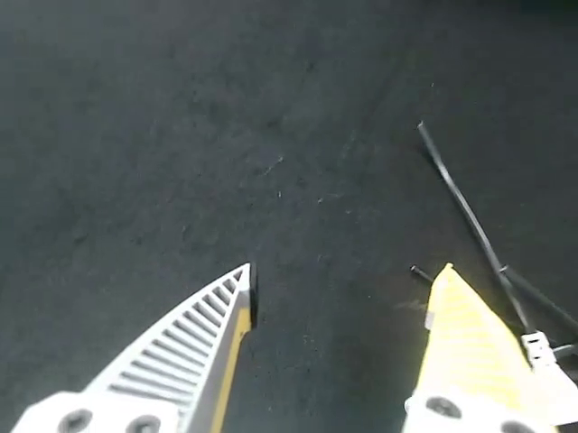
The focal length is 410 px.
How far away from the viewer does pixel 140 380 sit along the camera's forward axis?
84 millimetres

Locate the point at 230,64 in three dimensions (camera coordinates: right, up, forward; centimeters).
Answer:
(-3.1, 9.3, 26.0)

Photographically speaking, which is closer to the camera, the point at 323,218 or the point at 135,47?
the point at 323,218

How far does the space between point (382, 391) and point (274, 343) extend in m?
0.06

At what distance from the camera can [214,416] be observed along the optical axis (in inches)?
3.46

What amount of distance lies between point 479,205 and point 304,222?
9.6 cm

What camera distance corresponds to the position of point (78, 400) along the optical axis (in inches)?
2.90

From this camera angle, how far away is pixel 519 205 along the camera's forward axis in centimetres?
22.5

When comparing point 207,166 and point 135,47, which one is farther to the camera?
point 135,47

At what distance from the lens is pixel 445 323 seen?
0.09m

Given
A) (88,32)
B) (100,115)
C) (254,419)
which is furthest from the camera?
(88,32)

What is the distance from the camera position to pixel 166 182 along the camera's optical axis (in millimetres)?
233

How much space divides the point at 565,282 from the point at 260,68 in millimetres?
208

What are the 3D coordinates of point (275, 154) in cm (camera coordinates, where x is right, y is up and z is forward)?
(-0.2, 3.3, 23.8)

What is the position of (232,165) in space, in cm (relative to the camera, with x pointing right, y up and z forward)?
(-2.7, 2.6, 23.6)

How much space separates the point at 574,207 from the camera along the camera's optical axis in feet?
0.74

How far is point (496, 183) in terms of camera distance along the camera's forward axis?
230mm

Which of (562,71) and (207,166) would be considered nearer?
(207,166)

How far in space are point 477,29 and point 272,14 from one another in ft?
0.44

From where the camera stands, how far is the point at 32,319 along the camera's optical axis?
0.21m

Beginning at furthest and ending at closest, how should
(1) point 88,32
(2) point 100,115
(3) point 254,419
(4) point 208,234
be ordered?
(1) point 88,32, (2) point 100,115, (4) point 208,234, (3) point 254,419

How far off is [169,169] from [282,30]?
119 mm

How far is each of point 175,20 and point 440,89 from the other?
0.580 feet
